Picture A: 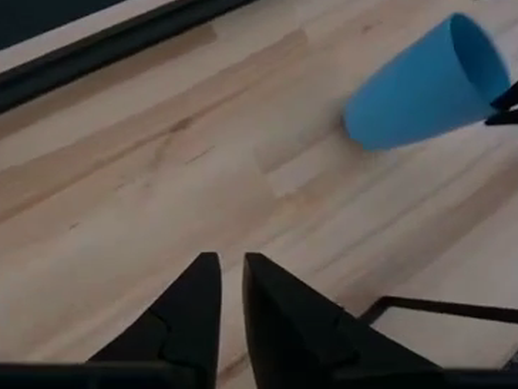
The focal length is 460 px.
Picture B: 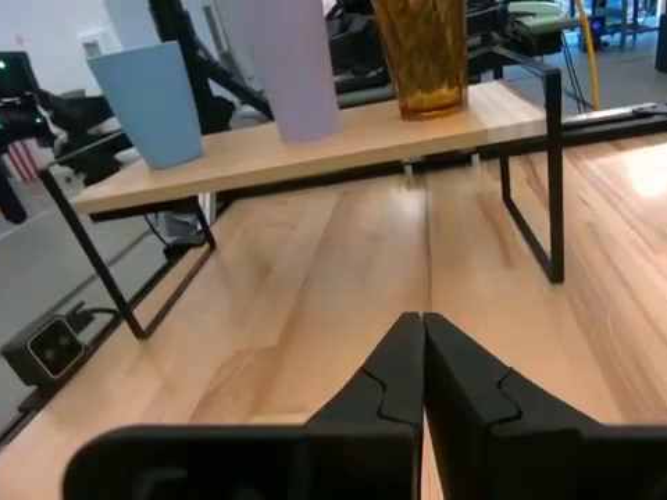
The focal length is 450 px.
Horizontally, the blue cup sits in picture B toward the left.
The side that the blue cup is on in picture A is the right.
